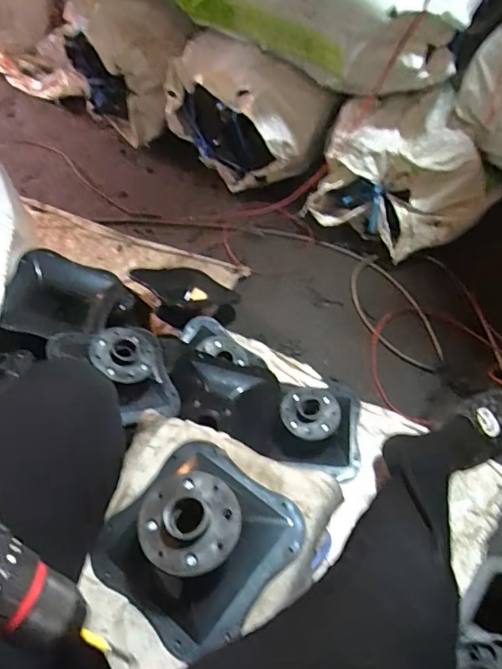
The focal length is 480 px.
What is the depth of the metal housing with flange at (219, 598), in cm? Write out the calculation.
Edge pixels: (294, 504), (160, 640)
Physical size ≈ 19.1 cm
Apparent size = √((294 - 160)² + (640 - 504)²) = 191 px
Distance from the camera = focal length × physical size / apparent size = 480 × 19.1 / 191 = 48.0 cm
